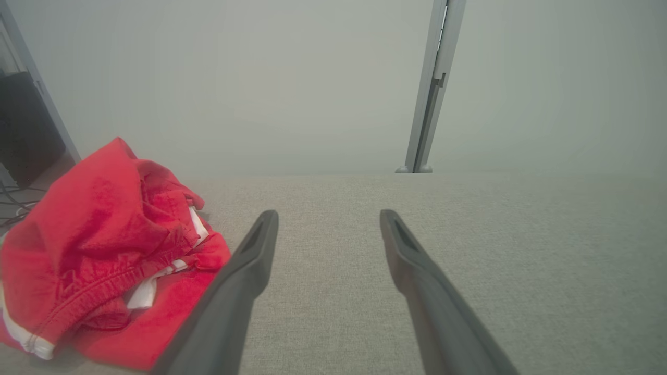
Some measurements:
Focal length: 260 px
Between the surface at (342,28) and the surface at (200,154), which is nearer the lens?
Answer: surface at (342,28)
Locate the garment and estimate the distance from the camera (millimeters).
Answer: (105,235), 194 millimeters
